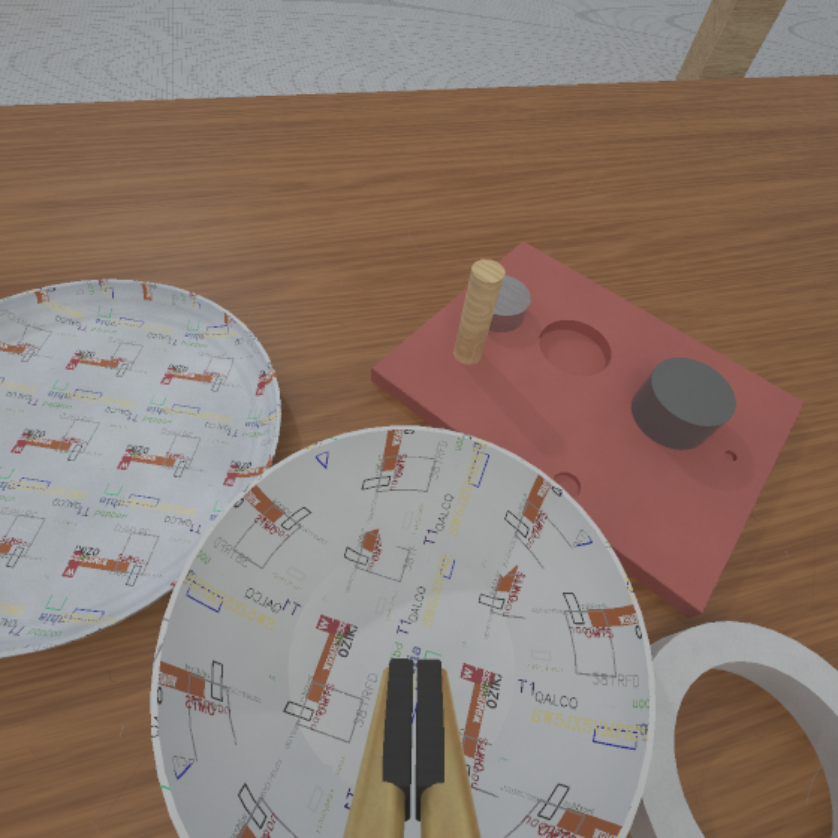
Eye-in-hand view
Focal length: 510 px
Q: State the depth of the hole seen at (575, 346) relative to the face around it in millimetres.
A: 9 mm
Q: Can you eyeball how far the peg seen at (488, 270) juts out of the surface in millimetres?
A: 63 mm
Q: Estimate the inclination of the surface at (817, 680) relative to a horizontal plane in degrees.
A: 0 deg
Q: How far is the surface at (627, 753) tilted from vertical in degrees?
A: 17 deg
